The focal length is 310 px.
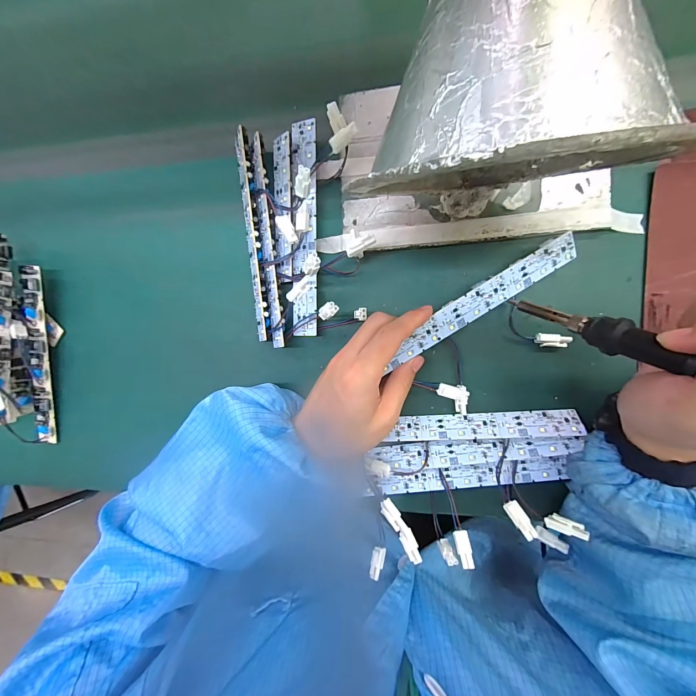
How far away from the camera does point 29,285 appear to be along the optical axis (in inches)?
12.50

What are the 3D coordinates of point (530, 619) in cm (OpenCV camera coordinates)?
(17.0, 25.2, 29.1)

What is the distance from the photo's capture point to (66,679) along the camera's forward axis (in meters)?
0.218

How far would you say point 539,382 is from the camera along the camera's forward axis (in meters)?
0.276

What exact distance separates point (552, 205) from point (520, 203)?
0.080 feet

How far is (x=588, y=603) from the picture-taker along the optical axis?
26.5cm

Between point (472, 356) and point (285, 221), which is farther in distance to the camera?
point (472, 356)

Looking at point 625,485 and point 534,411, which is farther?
point 534,411

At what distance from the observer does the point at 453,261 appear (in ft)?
0.916

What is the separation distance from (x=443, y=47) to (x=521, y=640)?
0.416 m

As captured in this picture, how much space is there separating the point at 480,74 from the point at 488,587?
0.419 metres

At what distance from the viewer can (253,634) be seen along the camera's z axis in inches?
10.45

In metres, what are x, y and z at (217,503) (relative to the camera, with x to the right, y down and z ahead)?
(-0.108, 0.129, 0.260)

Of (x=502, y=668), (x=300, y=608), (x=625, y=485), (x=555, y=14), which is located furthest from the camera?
(x=300, y=608)

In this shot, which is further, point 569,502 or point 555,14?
point 569,502

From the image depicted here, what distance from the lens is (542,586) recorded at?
0.944 ft

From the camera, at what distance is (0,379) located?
0.316 meters

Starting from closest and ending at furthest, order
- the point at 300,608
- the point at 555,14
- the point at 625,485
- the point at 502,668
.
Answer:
1. the point at 555,14
2. the point at 625,485
3. the point at 502,668
4. the point at 300,608

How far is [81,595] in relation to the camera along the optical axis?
27.1 cm

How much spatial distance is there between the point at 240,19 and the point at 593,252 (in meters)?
0.422

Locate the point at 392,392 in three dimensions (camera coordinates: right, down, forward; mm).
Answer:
(36, 35, 249)

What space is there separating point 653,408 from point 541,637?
248mm

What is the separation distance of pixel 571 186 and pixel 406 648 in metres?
0.382
